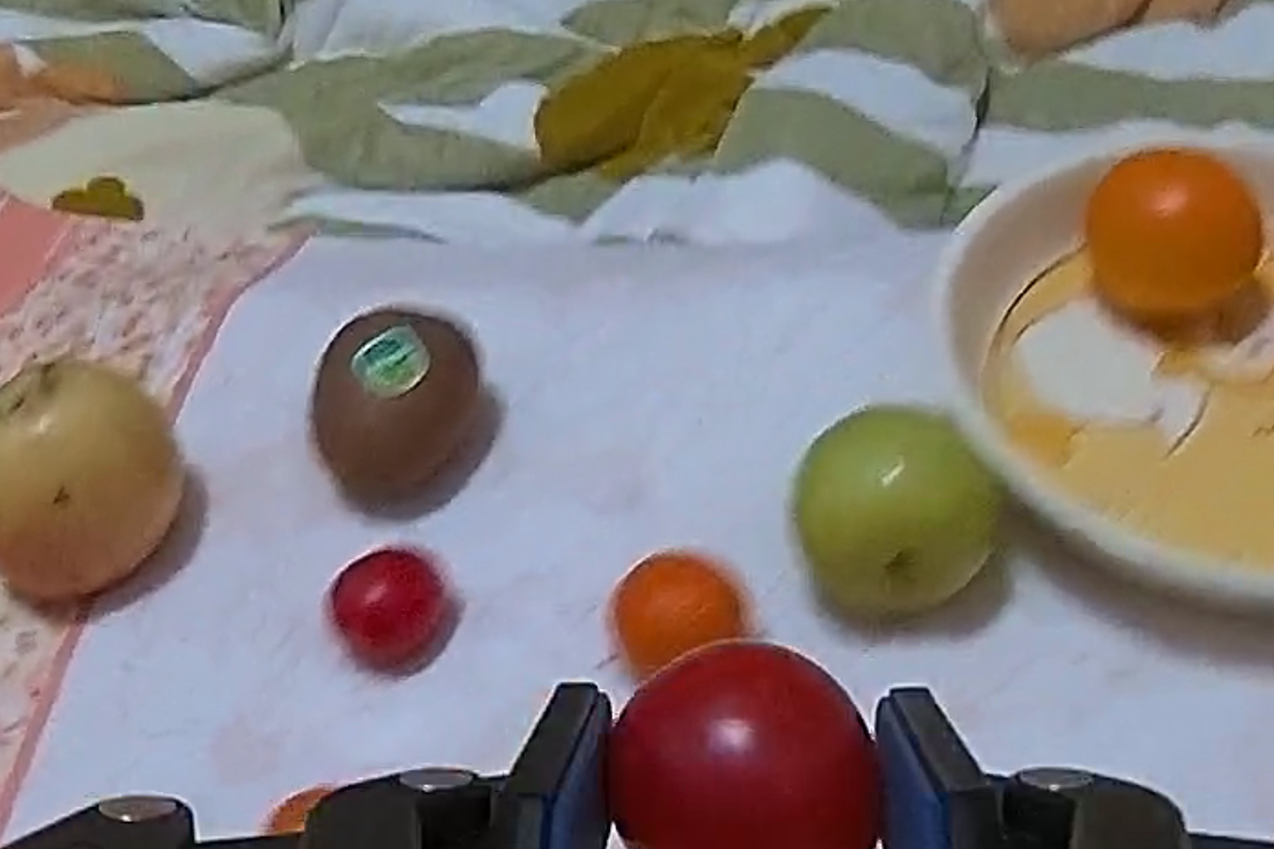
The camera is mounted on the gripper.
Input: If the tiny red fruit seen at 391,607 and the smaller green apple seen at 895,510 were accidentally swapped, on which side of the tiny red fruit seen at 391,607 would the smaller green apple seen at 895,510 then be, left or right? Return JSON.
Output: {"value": "left"}
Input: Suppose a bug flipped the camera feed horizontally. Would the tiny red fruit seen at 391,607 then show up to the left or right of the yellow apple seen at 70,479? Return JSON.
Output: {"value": "left"}
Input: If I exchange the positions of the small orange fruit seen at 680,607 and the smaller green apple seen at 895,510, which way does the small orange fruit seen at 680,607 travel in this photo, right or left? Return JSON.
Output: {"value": "right"}
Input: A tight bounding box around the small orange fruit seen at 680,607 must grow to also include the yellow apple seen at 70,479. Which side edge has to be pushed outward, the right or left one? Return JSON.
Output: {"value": "left"}
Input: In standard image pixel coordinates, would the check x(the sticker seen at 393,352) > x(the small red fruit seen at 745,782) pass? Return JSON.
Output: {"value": "no"}
